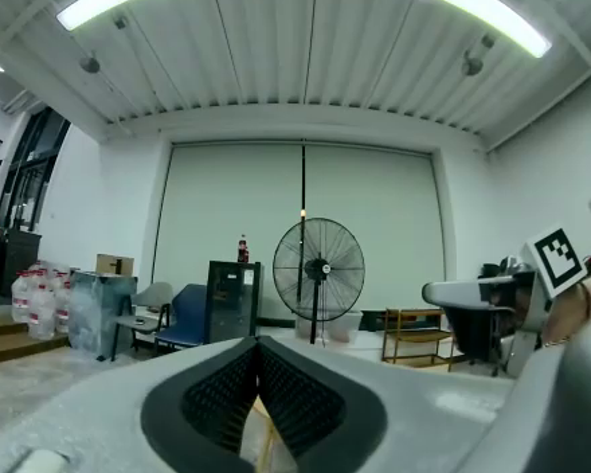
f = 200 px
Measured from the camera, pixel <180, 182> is 2.241 m away.
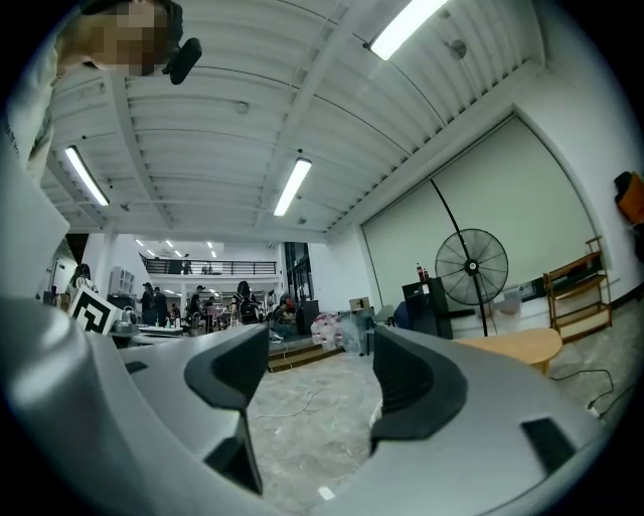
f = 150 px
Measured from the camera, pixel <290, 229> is 3.745 m away.
